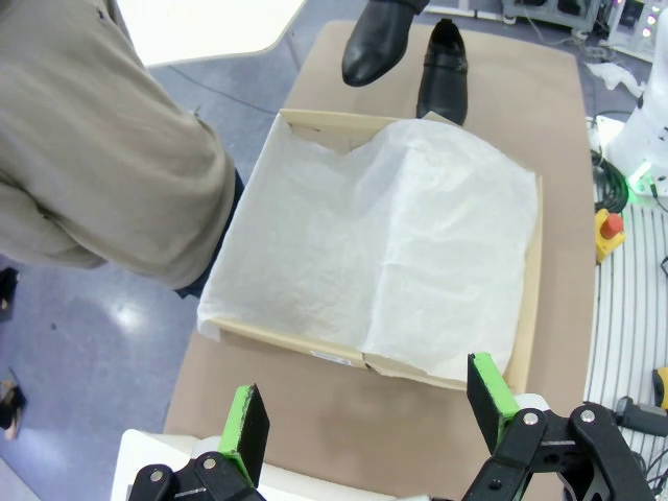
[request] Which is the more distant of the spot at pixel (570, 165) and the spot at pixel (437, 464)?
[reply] the spot at pixel (570, 165)
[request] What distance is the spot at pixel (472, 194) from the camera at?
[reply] 16.5 inches
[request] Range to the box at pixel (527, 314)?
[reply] 16.4 inches
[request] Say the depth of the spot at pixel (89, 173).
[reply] 15.9 inches
